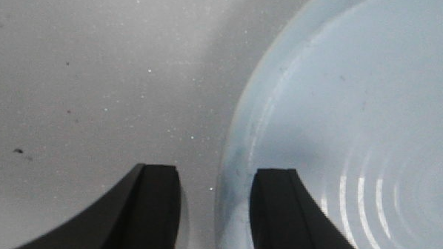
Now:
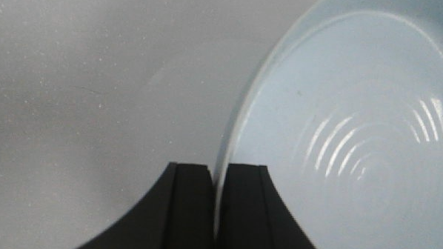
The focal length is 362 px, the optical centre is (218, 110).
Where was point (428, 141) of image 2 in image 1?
out of view
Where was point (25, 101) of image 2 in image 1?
out of view
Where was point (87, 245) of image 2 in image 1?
on the gripper
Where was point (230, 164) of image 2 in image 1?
on the gripper
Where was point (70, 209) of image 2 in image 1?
out of view
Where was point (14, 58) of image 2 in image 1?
out of view
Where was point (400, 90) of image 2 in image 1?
out of view
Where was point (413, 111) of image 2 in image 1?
out of view
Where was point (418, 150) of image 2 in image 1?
out of view
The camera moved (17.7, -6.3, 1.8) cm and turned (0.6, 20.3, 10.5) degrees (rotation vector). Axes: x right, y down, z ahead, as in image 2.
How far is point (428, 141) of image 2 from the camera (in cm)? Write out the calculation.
Same point in image 1: out of view, so can't triangulate
Estimated depth ≈ 17.9 cm
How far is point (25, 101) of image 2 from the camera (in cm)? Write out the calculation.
Same point in image 1: out of view, so can't triangulate
Estimated depth ≈ 16.5 cm
